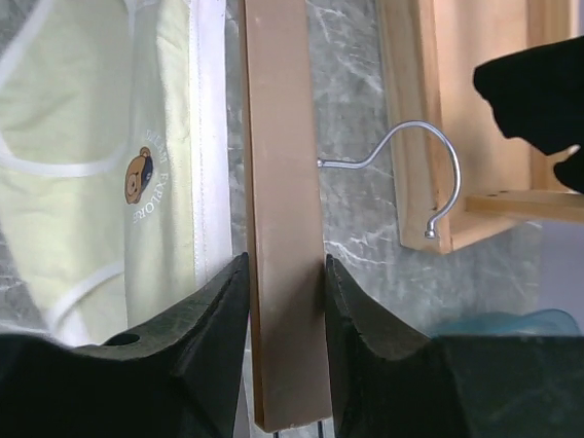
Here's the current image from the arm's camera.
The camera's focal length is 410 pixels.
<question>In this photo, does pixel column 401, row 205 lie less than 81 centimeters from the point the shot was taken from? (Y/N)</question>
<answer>Y</answer>
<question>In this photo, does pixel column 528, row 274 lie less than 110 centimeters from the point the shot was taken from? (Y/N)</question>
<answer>Y</answer>
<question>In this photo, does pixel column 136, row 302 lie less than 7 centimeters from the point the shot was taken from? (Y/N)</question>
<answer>N</answer>
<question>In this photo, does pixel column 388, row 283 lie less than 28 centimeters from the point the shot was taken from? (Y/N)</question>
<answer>N</answer>
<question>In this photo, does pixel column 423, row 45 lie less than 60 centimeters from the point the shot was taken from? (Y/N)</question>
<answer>Y</answer>
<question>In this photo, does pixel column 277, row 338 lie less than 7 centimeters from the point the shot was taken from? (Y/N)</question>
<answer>N</answer>
